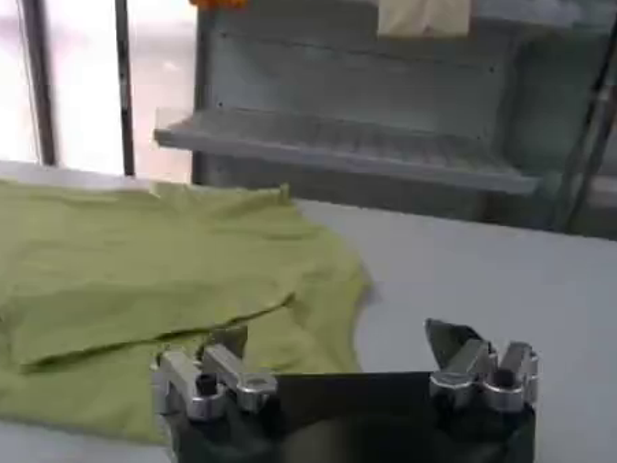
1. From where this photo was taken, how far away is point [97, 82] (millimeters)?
1696
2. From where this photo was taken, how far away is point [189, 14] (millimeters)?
1529
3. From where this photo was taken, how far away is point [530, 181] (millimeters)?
1034
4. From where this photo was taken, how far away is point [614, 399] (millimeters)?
256
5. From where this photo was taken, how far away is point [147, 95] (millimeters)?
1653
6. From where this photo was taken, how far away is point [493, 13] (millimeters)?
936
